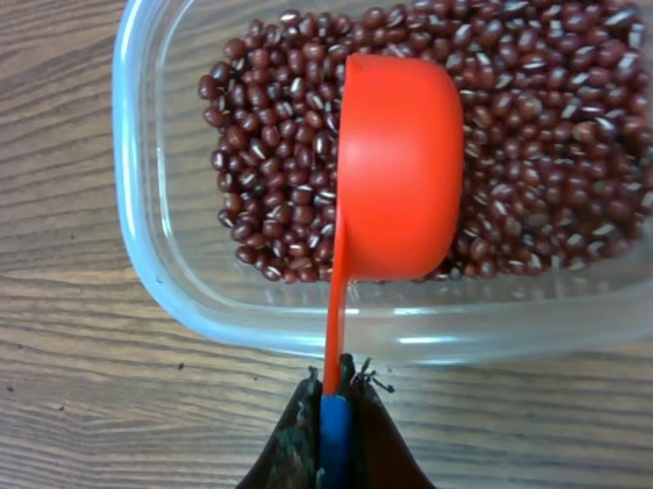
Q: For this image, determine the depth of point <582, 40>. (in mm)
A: 123mm
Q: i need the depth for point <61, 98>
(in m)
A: 0.232m
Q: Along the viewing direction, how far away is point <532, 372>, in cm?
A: 16.0cm
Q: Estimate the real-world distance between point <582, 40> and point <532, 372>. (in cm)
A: 11.3cm
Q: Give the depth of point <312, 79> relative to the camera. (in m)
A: 0.148m
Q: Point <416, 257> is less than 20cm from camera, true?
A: yes
